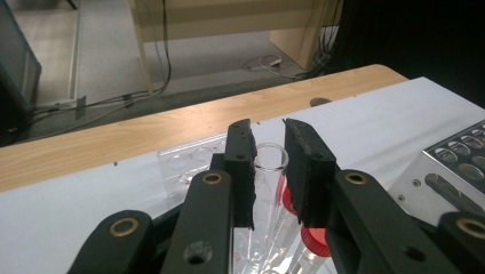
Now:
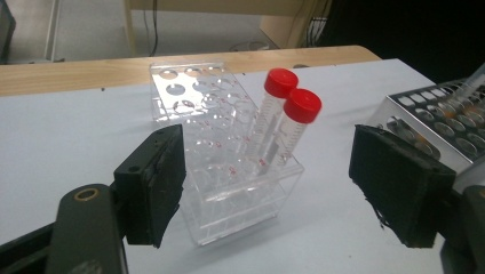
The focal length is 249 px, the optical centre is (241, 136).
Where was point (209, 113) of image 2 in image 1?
hidden
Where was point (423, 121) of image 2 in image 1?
[471, 182]
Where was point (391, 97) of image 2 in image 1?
[427, 151]
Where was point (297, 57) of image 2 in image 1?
[313, 89]
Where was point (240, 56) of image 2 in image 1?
[253, 97]
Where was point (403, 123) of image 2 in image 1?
[444, 182]
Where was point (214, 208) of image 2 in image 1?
out of view
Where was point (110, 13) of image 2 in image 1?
[125, 45]
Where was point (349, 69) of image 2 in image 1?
[371, 98]
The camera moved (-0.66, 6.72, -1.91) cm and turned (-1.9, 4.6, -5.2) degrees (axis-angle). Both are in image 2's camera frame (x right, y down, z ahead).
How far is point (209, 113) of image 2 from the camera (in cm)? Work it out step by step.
In image 1: hidden, so can't triangulate
Depth by eye ≈ 20.7 cm
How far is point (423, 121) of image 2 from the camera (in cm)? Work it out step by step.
In image 1: (471, 182)
Lens distortion: small
Corrected for the turn = (471, 182) rotated by (1.9, -4.6, 5.2) degrees = (431, 189)
Parallax in y = 189 - 121 = 68 px
Pixels from centre = 189 - 136 = 53 px
Depth = (focal length * move down - pixels from centre * move ahead) / parallax = (249 * 6.72 - 53 * (-1.91)) / 68 = (1673.28 - (-101.23)) / 68 = 1774.51 / 68 = 26.1 cm
